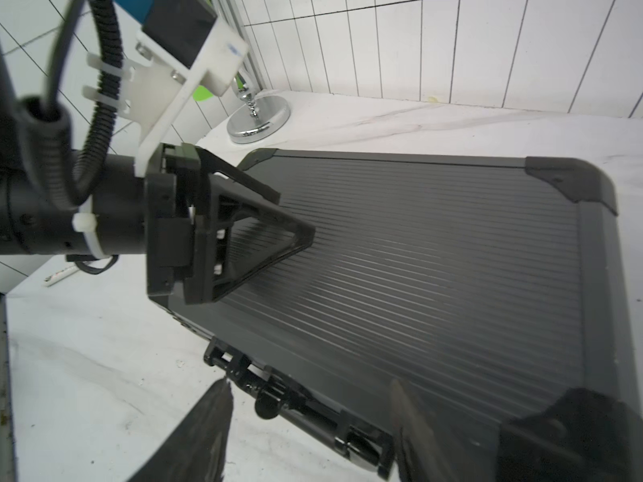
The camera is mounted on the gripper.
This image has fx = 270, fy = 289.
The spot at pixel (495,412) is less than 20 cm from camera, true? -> Yes.
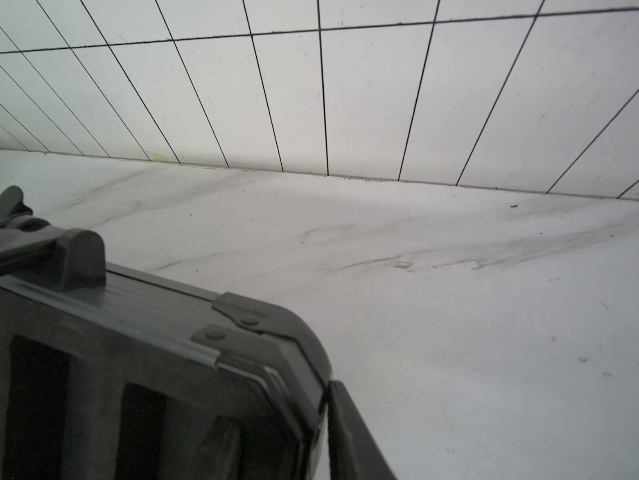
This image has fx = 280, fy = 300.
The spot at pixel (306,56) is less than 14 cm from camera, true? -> No.
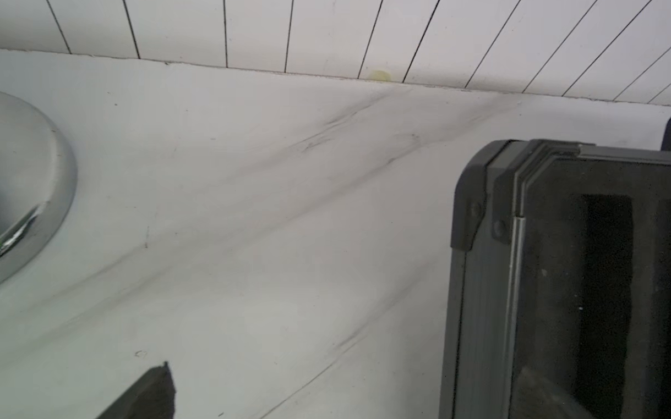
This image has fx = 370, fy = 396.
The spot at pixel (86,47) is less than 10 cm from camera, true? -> No.
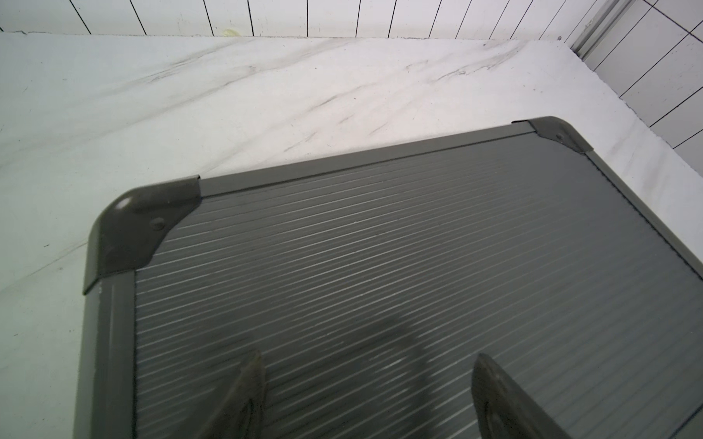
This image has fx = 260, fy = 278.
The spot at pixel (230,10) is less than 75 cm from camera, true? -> Yes.
